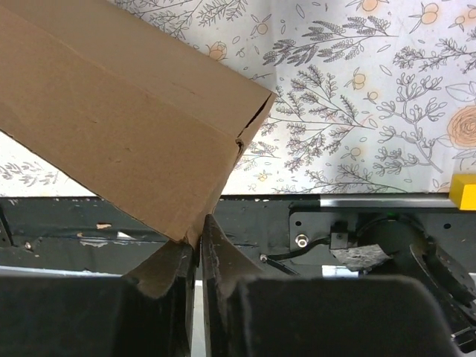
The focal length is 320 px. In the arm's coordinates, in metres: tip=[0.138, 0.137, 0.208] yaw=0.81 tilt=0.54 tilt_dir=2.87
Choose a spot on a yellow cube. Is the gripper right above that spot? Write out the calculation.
Yellow cube: at (474, 190)
Where the gripper would land: (254, 124)
Gap right in the picture ≈ 0.199 m
Gap up in the picture ≈ -0.044 m
Picture right, in the arm's axes = (cos(yaw), sin(yaw)) = (cos(0.81), sin(0.81)) = (0.689, 0.724)
Picture up, in the arm's axes = (-sin(yaw), cos(yaw)) = (-0.724, 0.689)
Move = gap right * picture right + gap up * picture up = 0.199 * (0.689, 0.724) + (-0.044) * (-0.724, 0.689) = (0.169, 0.114) m
New position = tip + move = (0.138, 0.137) + (0.169, 0.114) = (0.307, 0.251) m
Length of the move = sqrt(0.169^2 + 0.114^2) = 0.204 m
Lined up (within 0.02 m)? 0.204 >= 0.02, so no
